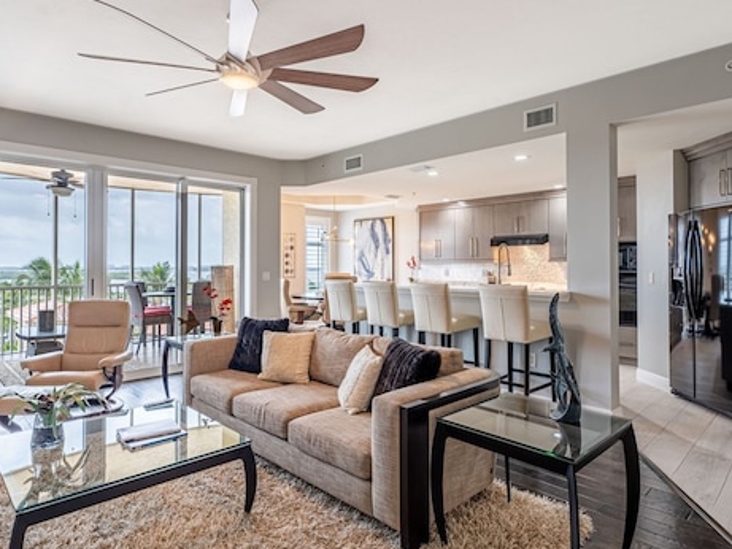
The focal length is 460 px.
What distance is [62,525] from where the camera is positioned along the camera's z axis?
2.24m

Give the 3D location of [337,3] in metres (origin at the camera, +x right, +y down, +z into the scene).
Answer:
(-0.16, -1.54, 2.56)

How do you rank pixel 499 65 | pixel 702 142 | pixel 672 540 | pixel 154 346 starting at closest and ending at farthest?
1. pixel 672 540
2. pixel 499 65
3. pixel 702 142
4. pixel 154 346

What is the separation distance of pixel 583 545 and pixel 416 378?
105cm

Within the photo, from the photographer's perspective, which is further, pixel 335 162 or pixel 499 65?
pixel 335 162

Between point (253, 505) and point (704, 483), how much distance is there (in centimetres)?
263

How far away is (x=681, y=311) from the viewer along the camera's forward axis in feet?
14.6

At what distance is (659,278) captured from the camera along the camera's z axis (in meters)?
4.88

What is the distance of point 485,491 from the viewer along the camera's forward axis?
2.62 meters

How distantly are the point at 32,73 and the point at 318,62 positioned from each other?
222cm

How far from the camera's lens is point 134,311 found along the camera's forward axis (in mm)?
5577

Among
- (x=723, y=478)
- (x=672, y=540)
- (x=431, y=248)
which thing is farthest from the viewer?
(x=431, y=248)

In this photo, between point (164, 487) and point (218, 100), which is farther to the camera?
point (218, 100)

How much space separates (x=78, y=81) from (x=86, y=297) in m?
2.28

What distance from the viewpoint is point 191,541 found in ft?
7.06

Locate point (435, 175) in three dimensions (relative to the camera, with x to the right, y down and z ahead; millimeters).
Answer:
(876, -1263, 5823)

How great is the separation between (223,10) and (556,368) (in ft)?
8.74

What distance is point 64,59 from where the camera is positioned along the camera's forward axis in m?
3.17

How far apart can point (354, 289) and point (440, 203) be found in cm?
383

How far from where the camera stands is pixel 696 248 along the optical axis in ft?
14.0

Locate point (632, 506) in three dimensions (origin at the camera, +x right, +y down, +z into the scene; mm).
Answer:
(1148, 1001, 2067)

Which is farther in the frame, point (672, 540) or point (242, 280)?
point (242, 280)

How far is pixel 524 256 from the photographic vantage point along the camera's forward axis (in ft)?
24.8
